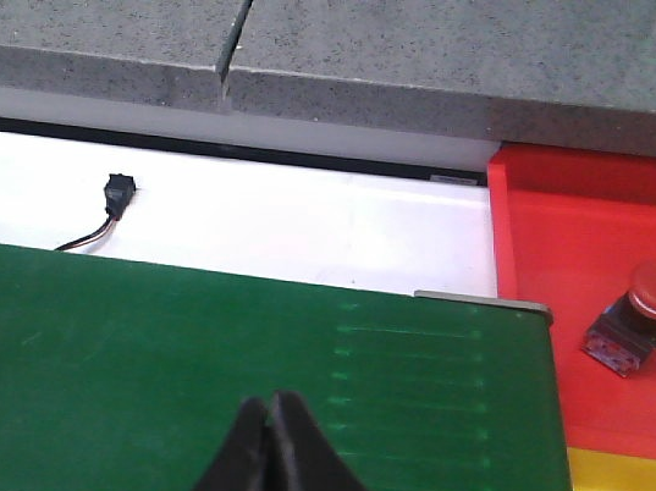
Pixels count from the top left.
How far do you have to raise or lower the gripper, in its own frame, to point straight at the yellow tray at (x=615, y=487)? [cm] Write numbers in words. Down: seventeen centimetres
